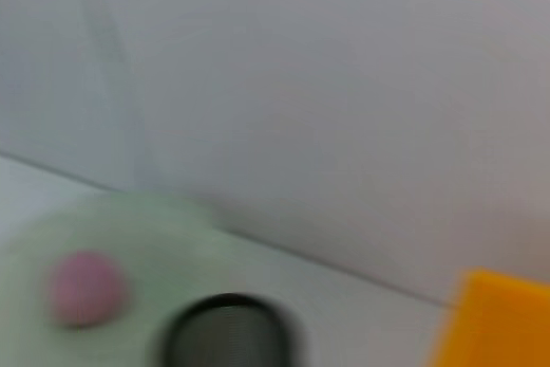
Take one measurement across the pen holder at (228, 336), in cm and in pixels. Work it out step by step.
Actual span ≈ 7.3 cm
Edges: (167, 329), (288, 329)
Span in pixels = 288 − 167 = 121 px
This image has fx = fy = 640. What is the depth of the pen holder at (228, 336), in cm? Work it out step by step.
Distance from the camera = focal length × actual span / span in pixels = 640 × 7.3 / 121 = 38.6 cm
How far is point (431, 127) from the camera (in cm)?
42.8
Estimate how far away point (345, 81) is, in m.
0.45
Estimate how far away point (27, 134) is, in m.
0.82
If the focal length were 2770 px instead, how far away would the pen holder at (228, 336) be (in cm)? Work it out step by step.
Distance from the camera = focal length × actual span / span in pixels = 2770 × 7.3 / 121 = 167.1 cm
